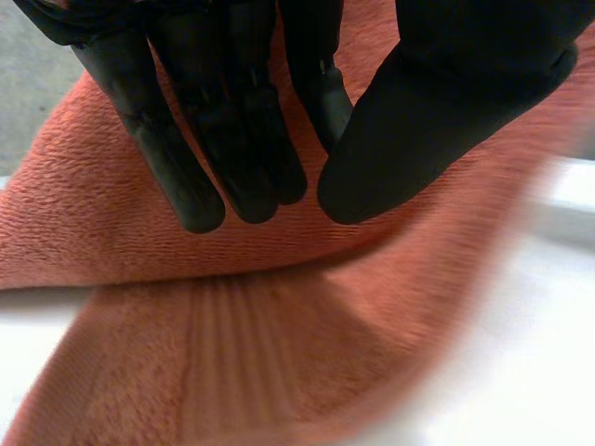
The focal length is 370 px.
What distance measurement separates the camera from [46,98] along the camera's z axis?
0.56 meters

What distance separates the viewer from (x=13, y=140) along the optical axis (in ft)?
1.83

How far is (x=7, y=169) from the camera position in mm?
564

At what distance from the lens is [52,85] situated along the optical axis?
55.6 cm
